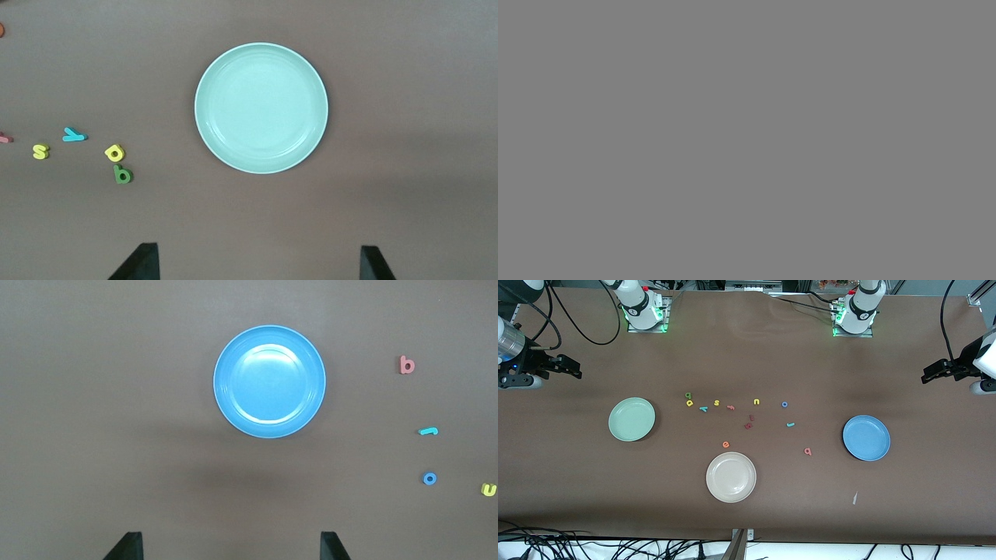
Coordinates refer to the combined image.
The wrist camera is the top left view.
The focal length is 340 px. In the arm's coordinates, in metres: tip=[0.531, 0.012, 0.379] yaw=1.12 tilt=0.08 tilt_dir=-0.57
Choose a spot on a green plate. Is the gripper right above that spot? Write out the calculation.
Green plate: at (262, 109)
Where the gripper would land: (278, 119)
Error right in the picture ≈ -0.024 m
Error up in the picture ≈ 0.017 m
Picture right, in the arm's axes = (cos(yaw), sin(yaw)) = (cos(1.12), sin(1.12)) = (0.436, 0.900)
Picture up, in the arm's axes = (-sin(yaw), cos(yaw)) = (-0.900, 0.436)
Move = error right × picture right + error up × picture up = -0.024 × (0.436, 0.900) + 0.017 × (-0.900, 0.436) = (-0.026, -0.014) m
Target = tip + move = (0.531, 0.012) + (-0.026, -0.014) = (0.505, -0.002) m
Length of the move = √((-0.026)² + (-0.014)²) = 0.030 m
Lined up (within 0.02 m)? 0.030 ≥ 0.02, so no
